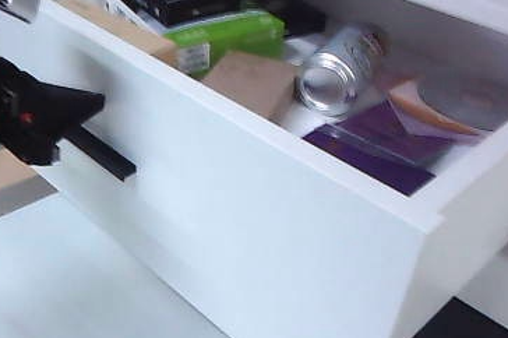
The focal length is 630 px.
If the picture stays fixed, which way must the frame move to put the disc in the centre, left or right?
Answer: right
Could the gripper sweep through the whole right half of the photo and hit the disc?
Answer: yes
